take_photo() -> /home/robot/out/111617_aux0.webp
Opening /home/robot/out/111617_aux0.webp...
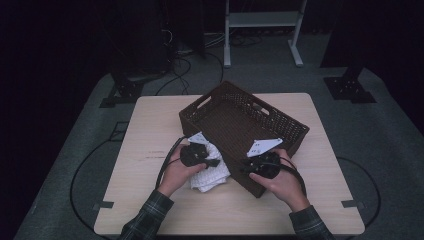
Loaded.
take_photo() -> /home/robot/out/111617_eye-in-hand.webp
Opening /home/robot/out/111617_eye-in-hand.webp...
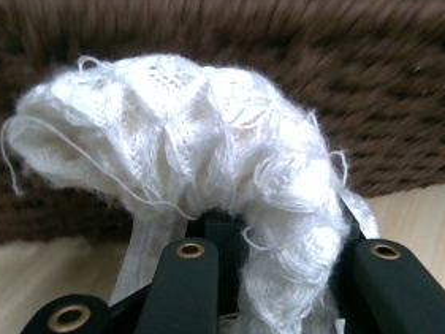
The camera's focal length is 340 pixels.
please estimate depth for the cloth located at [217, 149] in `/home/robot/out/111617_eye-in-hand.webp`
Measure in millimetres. 68 millimetres
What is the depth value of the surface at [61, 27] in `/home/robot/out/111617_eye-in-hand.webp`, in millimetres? 59 millimetres
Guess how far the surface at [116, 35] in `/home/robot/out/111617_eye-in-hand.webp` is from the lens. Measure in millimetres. 63 millimetres
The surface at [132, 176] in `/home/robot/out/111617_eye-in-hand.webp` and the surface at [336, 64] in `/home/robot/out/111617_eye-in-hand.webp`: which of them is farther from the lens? The surface at [336, 64] in `/home/robot/out/111617_eye-in-hand.webp`
